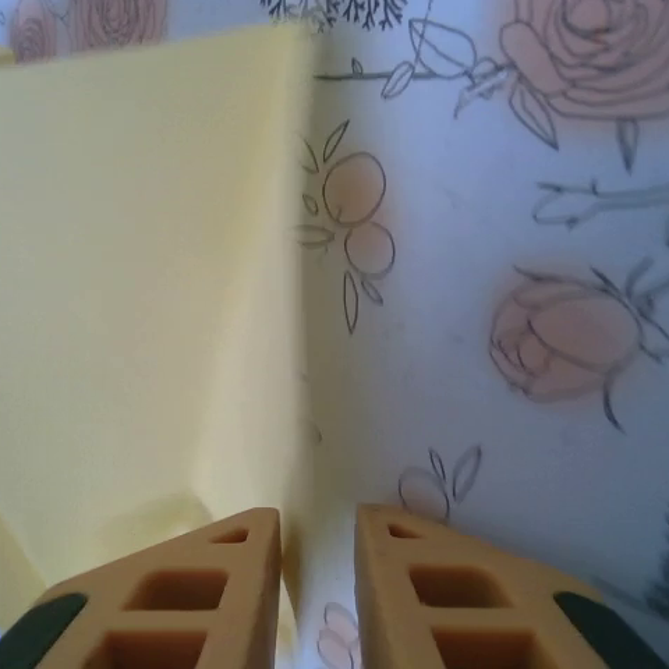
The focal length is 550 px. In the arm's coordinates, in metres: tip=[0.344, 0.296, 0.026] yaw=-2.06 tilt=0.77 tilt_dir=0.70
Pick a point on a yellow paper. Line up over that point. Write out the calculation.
Yellow paper: at (156, 240)
Where the gripper would land: (356, 510)
Error right in the picture ≈ -0.037 m
Error up in the picture ≈ 0.050 m
Picture right, in the arm's axes = (cos(yaw), sin(yaw)) = (cos(-2.06), sin(-2.06)) = (-0.470, -0.883)
Picture up, in the arm's axes = (-sin(yaw), cos(yaw)) = (0.883, -0.470)
Move = error right × picture right + error up × picture up = -0.037 × (-0.470, -0.883) + 0.050 × (0.883, -0.470) = (0.062, 0.009) m
Target = tip + move = (0.344, 0.296) + (0.062, 0.009) = (0.406, 0.305) m
Distance to move = √(0.062² + 0.009²) = 0.063 m
Lined up before moving (within 0.02 m)? 0.063 ≥ 0.02, so no
